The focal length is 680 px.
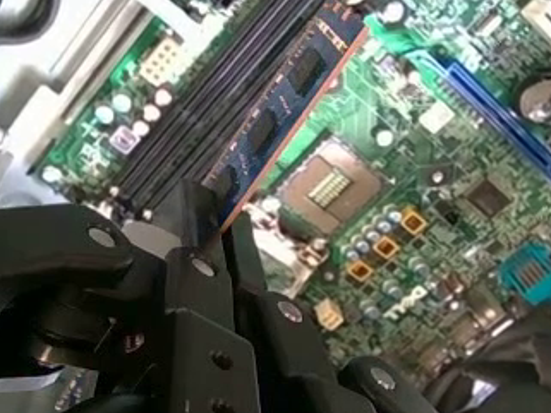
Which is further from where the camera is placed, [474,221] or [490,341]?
[474,221]

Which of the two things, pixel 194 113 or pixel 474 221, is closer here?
pixel 194 113

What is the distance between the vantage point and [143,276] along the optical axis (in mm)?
118

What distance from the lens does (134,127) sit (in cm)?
30.8

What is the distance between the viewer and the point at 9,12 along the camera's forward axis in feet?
0.977

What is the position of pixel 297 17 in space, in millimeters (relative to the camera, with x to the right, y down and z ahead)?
(9, -81, 300)

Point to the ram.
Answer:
(290, 110)

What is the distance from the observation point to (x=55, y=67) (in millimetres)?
313

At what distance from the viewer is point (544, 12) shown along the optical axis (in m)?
0.307

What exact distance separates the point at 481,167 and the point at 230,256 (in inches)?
9.43

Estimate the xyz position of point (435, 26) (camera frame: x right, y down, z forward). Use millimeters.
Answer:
(69, -79, 317)

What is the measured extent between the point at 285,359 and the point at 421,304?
0.288m

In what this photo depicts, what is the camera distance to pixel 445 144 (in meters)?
0.344

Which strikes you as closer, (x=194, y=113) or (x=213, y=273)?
(x=213, y=273)

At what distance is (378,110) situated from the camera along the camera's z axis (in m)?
0.331

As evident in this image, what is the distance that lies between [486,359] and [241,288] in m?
0.240

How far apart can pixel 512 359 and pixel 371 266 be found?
8.2 cm

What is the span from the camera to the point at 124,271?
11.2 centimetres
